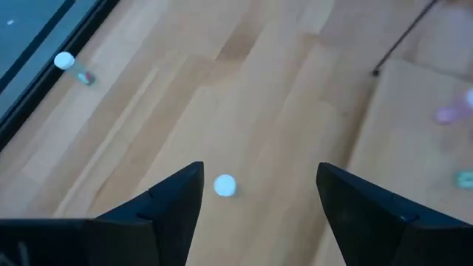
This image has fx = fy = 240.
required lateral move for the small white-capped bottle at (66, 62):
left
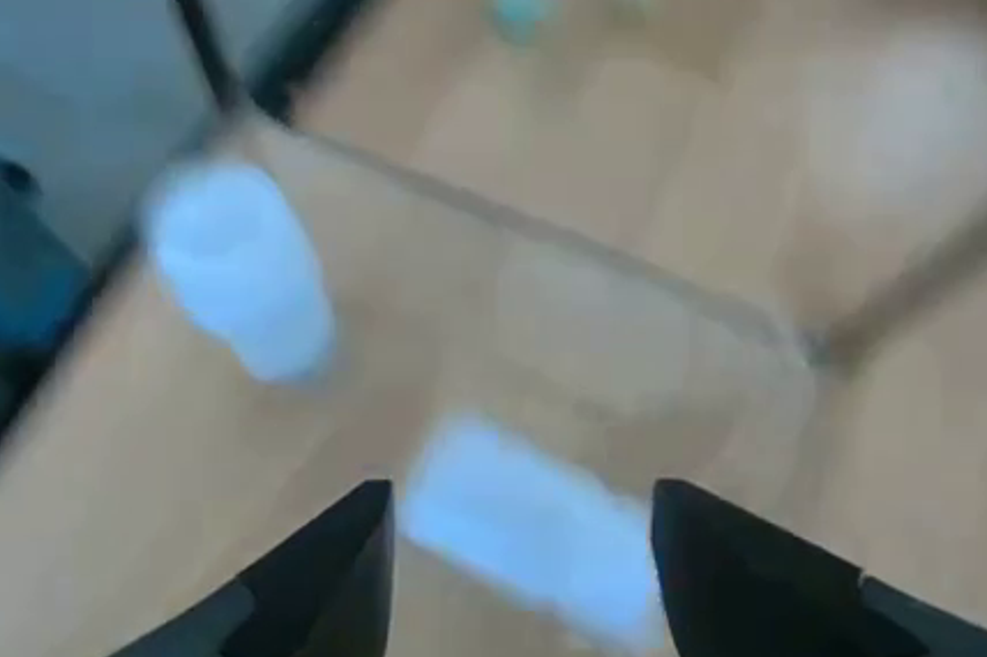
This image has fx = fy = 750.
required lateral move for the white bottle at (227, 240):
left
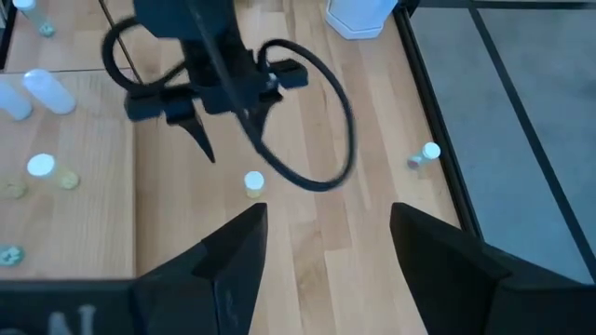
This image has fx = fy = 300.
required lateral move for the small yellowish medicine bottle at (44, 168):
left
